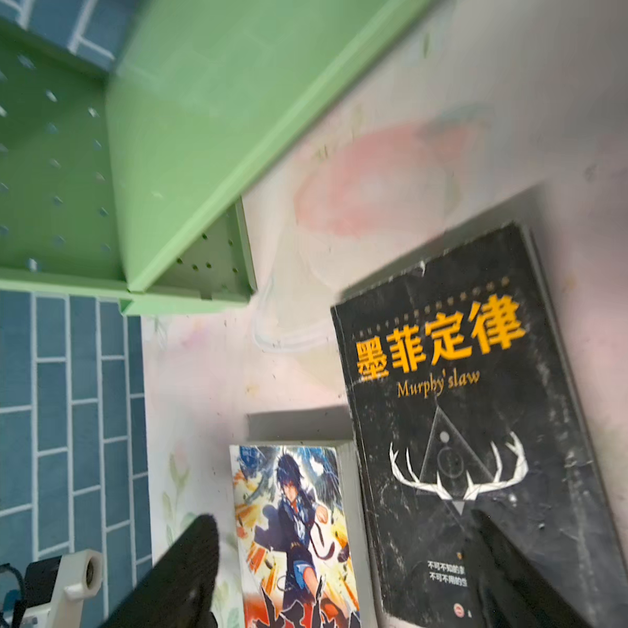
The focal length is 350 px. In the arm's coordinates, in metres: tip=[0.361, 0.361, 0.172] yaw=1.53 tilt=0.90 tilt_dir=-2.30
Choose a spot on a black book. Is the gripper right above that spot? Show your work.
Black book: at (471, 433)
Spot straight below the gripper: (506, 436)
Gap right in the picture: about -0.020 m
Gap up in the picture: about -0.002 m
Picture right, in the arm's axes = (cos(yaw), sin(yaw)) = (cos(1.53), sin(1.53)) = (0.041, 0.999)
Picture up, in the arm's axes = (-sin(yaw), cos(yaw)) = (-0.999, 0.041)
Move = gap right * picture right + gap up * picture up = -0.020 * (0.041, 0.999) + (-0.002) * (-0.999, 0.041) = (0.001, -0.020) m
New position = tip + move = (0.361, 0.361) + (0.001, -0.020) = (0.362, 0.341) m
Distance to move = sqrt(0.001^2 + (-0.020)^2) = 0.02002 m
Lined up (within 0.02 m)? 0.02002 >= 0.02, so no
